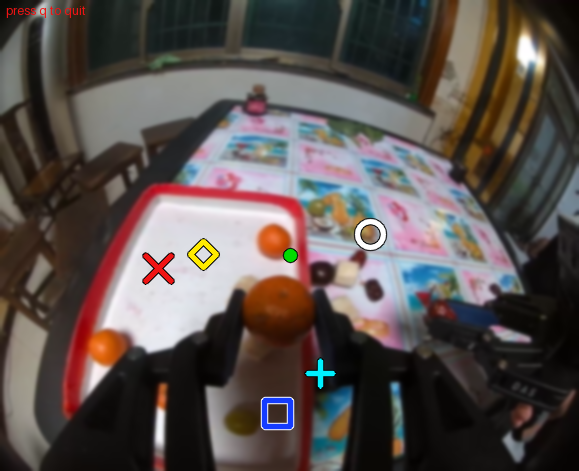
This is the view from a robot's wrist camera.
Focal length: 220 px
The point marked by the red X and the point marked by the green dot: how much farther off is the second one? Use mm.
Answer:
About 39 millimetres.
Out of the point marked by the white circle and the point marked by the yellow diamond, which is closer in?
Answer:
The point marked by the yellow diamond.
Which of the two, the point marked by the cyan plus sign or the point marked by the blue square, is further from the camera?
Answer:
The point marked by the cyan plus sign.
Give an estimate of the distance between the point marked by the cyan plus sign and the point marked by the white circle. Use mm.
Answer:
About 207 millimetres.
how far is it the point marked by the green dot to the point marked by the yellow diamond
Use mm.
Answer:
About 98 millimetres.
